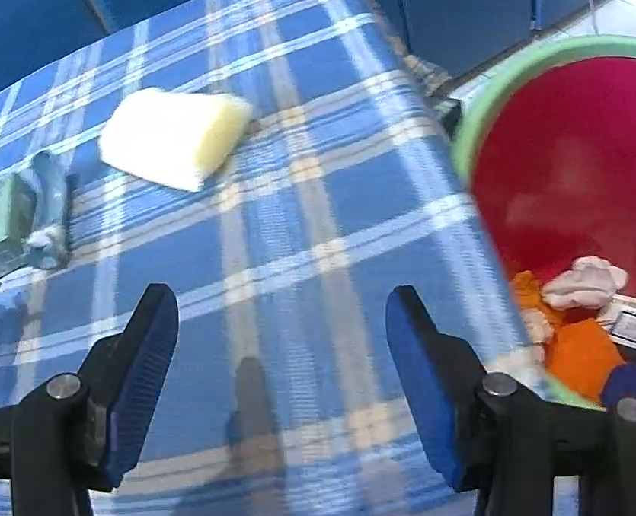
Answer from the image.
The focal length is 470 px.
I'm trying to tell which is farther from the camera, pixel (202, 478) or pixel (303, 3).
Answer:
pixel (303, 3)
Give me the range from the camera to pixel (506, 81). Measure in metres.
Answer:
approx. 0.232 m
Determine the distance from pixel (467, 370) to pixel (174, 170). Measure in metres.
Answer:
approx. 0.169 m
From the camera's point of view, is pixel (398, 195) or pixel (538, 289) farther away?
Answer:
pixel (538, 289)
